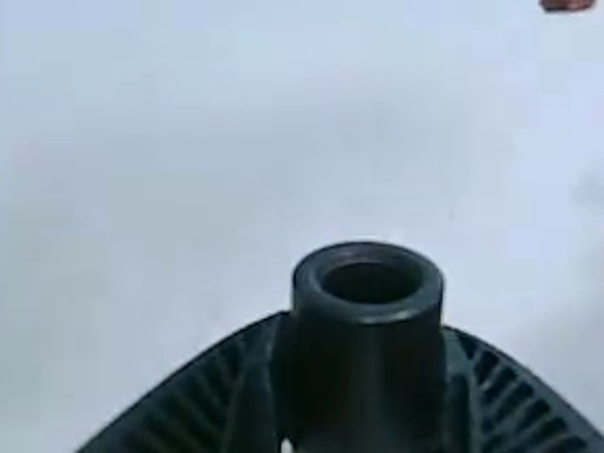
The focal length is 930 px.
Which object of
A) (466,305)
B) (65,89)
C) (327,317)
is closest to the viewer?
(327,317)

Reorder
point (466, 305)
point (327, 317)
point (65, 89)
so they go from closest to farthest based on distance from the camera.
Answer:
point (327, 317) < point (466, 305) < point (65, 89)

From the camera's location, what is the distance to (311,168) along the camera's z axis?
10.94 inches

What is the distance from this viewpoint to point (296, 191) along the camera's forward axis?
0.886ft

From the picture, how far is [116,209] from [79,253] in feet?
0.062

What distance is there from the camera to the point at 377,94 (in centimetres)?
30.7

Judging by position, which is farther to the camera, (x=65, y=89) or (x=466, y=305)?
(x=65, y=89)

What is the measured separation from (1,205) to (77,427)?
0.094 m

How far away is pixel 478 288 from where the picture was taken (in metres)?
0.230

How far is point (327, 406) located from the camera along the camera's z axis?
0.403ft

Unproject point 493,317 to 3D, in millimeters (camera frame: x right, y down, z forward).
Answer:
(46, 22, 222)

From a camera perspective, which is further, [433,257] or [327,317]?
[433,257]

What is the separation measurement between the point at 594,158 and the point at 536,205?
2.9 cm

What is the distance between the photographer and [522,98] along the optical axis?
294mm

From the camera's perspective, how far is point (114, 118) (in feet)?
1.031

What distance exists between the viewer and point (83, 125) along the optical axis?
31.3cm

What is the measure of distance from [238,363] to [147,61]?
0.240 meters

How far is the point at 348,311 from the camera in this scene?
11.8 centimetres

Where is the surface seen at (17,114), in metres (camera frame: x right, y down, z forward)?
(-0.095, -0.038, 0.324)

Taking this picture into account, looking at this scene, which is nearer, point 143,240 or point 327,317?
point 327,317

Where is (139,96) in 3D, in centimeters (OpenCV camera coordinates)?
(-5.5, -4.5, 32.4)

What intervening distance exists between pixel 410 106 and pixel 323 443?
189mm

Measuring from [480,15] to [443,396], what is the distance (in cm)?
24.4
